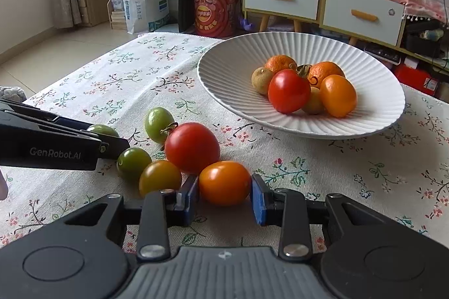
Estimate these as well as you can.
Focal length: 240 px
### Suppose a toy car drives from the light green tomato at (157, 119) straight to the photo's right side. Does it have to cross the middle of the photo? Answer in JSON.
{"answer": "yes"}

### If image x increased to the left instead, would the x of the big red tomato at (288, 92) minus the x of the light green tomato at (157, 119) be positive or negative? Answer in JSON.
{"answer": "negative"}

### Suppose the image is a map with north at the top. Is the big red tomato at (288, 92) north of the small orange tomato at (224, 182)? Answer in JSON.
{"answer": "yes"}

